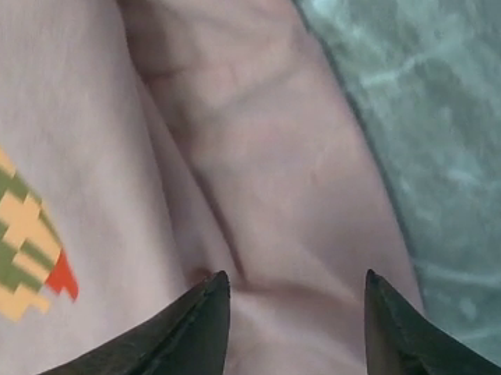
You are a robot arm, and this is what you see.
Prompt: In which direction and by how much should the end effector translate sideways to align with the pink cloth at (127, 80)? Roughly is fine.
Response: Left 43 mm.

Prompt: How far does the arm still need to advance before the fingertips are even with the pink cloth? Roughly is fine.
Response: Roughly 36 mm.

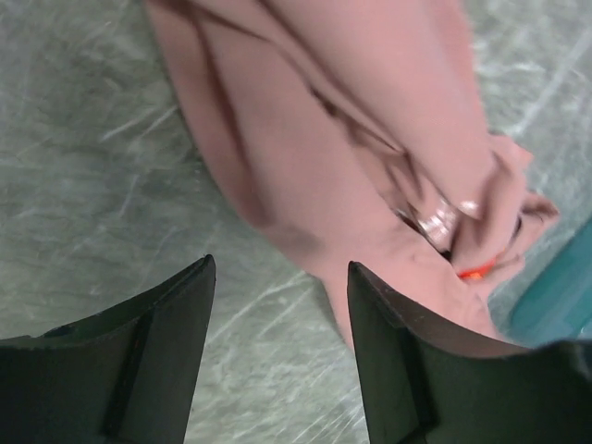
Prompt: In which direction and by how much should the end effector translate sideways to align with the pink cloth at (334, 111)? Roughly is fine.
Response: Right 24 mm.

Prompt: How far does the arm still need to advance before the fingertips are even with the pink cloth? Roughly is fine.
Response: Roughly 73 mm.

